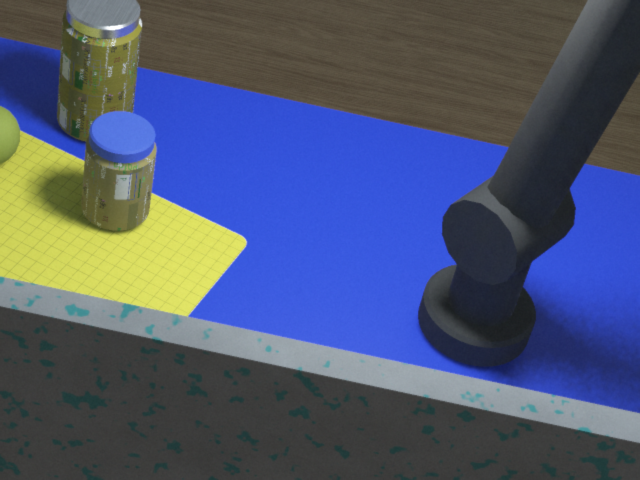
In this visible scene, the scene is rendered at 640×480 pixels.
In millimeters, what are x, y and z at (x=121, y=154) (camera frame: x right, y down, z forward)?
(-186, -80, 1417)

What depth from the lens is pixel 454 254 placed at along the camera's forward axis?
138.0 cm

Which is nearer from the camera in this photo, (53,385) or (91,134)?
(53,385)

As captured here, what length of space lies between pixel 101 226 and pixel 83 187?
0.04m

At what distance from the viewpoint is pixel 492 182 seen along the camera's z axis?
1.34m

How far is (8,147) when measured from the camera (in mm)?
1500

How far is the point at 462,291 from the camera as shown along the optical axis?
1.42 m

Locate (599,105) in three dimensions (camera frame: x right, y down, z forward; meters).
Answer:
(0.226, -0.109, 1.222)

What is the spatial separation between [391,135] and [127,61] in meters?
0.32

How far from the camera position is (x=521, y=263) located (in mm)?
1339

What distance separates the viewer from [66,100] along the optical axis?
1.55 m

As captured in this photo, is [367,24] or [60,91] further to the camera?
[367,24]

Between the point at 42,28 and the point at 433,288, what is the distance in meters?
1.85

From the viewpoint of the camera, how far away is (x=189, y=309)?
4.697 ft

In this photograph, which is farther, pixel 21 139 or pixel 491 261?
pixel 21 139

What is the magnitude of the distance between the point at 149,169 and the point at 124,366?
683mm

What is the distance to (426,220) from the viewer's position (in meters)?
1.58
